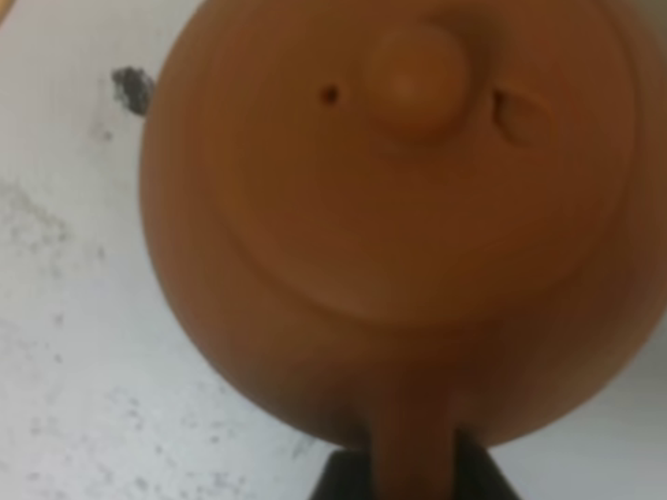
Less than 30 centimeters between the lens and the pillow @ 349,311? I don't see the pillow anywhere in the frame.
Find the brown teapot. Give the pixel, then the depth in centimeters. 413,181, 14.2 centimeters
How far is the spot at 584,413 from me, looking through this camera? 17.5 centimeters.
Is the spot at 659,351 nearer to the camera than the spot at 306,122, or the other way round? The spot at 306,122.
